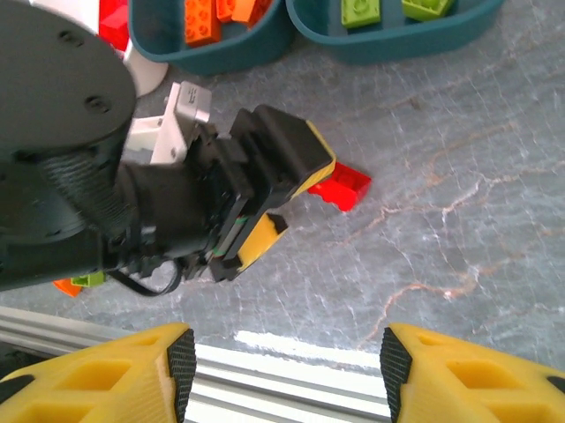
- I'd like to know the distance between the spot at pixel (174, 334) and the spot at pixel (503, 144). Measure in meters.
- Estimated: 0.273m.
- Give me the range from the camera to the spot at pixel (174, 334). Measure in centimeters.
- It's roughly 8.1cm from the lens.
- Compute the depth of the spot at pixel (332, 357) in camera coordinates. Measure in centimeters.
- The camera is 30.3cm from the spot at pixel (332, 357).
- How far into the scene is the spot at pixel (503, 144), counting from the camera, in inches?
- 10.2in.
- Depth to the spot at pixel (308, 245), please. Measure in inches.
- Somewhere near 12.5in.
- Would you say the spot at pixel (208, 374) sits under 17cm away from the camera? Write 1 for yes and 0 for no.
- 0
